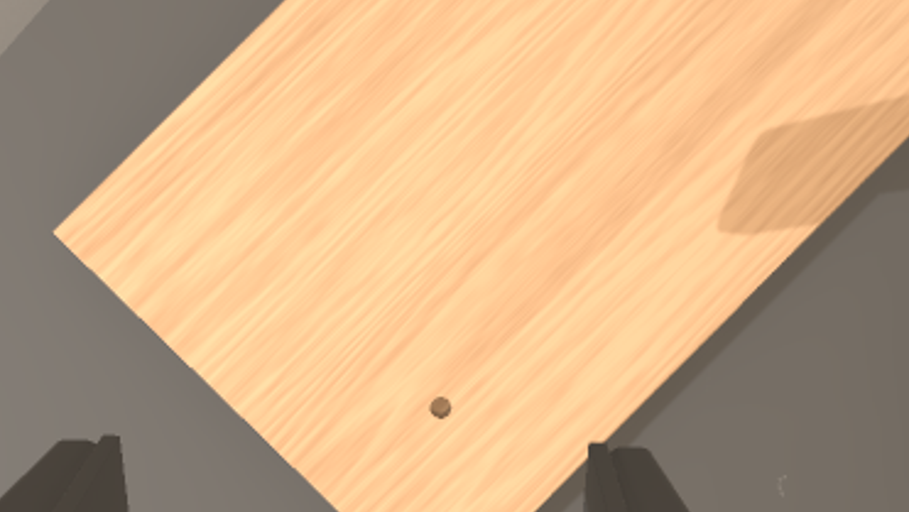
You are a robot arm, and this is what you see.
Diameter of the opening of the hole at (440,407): 4 mm
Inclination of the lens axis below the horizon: 85 deg
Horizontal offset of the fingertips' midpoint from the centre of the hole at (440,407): 13 mm
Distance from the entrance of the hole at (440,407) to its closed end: 5 mm
